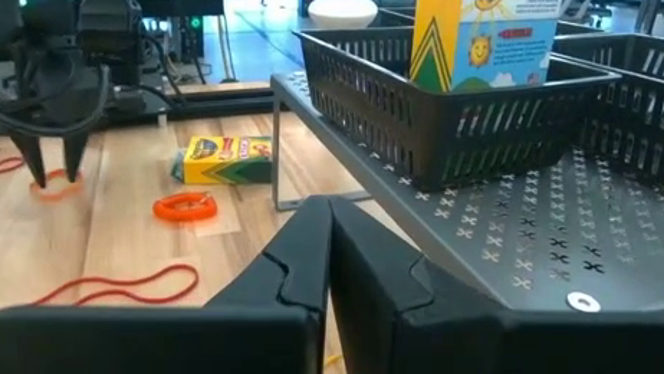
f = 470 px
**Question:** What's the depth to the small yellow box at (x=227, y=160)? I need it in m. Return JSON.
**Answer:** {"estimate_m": 0.506}

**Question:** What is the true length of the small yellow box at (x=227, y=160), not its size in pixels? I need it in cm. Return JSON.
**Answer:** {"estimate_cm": 9.5}

